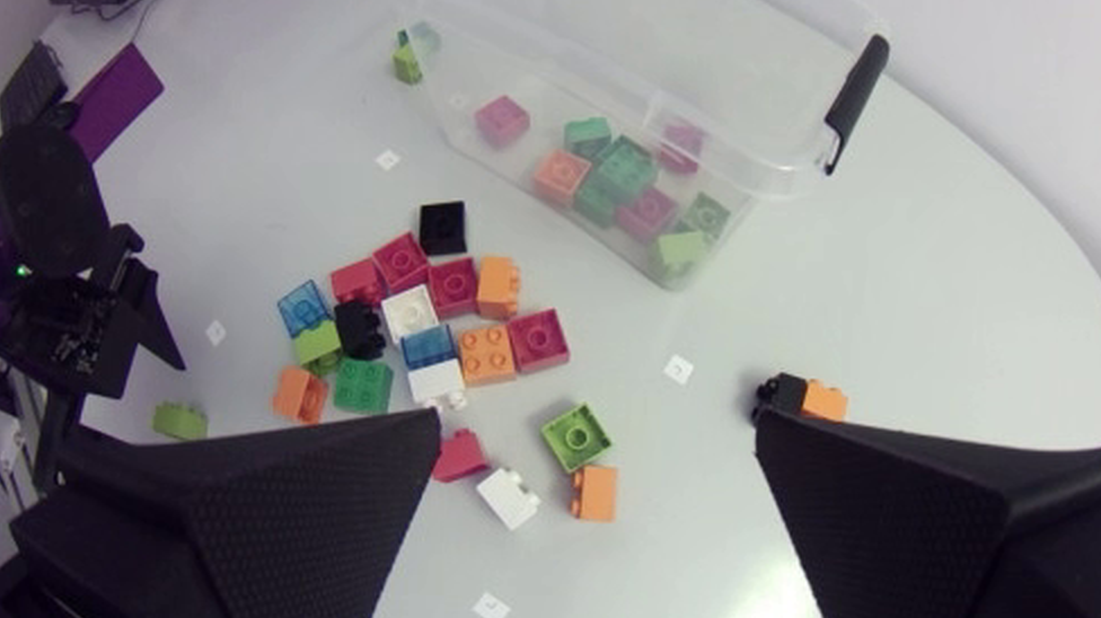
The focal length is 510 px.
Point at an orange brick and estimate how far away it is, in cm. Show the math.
Location: (486, 357)
Edges: (480, 328), (491, 381)
Apparent span = √((491 - 480)² + (381 - 328)²) = 54 px
Real span ≈ 3.4 cm
Depth = focal length · real span / apparent span = 510 · 3.4 / 54 = 32.1 cm
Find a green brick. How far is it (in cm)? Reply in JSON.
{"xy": [576, 438], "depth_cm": 29.9}
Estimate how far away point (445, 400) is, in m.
0.292
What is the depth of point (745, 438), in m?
0.318
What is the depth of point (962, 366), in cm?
35.5
